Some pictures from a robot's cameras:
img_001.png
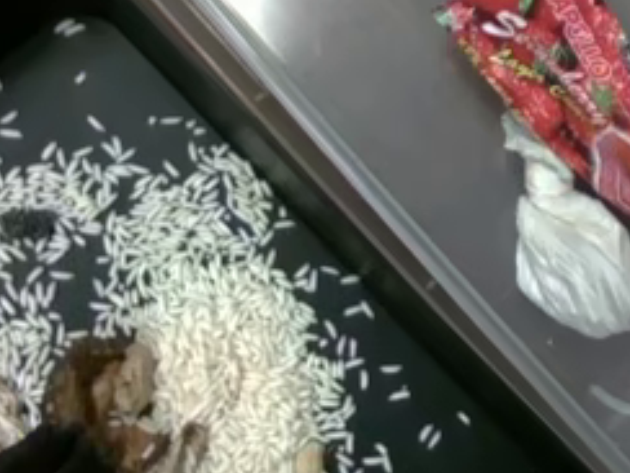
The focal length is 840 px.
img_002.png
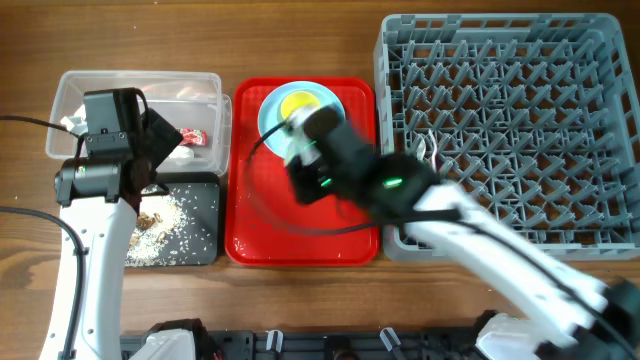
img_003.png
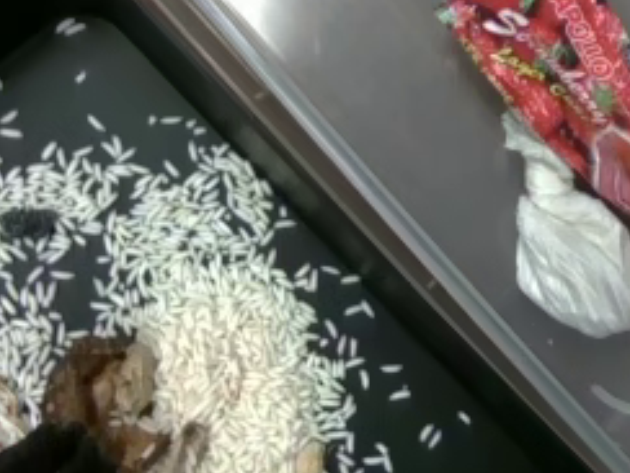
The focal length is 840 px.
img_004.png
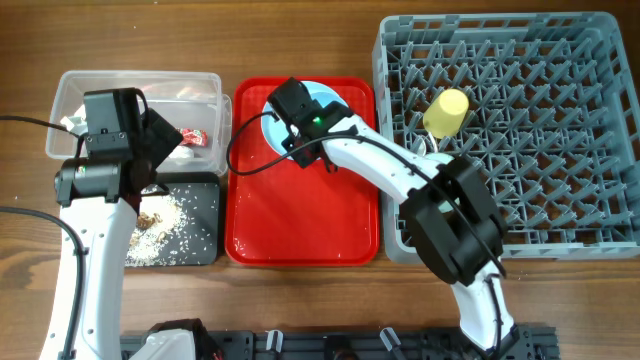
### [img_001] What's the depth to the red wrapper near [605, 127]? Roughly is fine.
~26 centimetres

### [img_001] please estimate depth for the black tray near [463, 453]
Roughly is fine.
~28 centimetres

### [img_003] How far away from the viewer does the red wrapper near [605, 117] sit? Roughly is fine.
~26 centimetres

